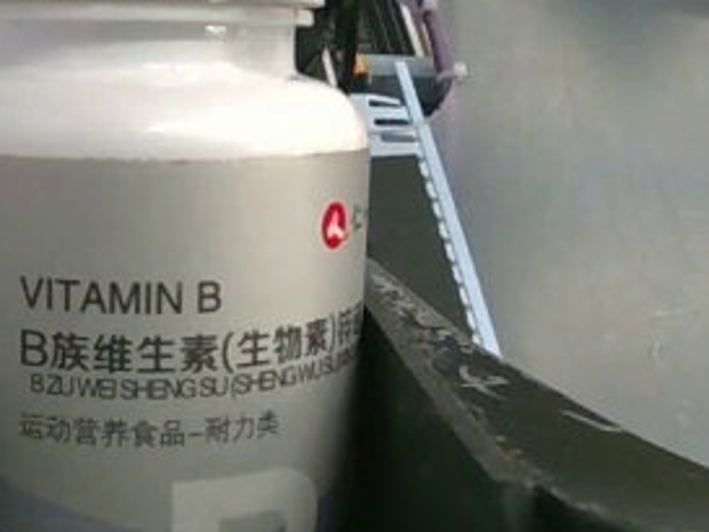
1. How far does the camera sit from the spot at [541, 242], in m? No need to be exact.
0.53 metres
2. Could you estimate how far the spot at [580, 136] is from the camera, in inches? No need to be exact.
23 inches
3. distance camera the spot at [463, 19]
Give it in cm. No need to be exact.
59 centimetres
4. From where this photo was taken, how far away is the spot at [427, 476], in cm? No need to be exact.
10 centimetres
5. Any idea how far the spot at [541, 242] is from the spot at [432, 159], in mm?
61 millimetres
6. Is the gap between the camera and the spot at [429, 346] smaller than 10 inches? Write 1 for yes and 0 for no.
1
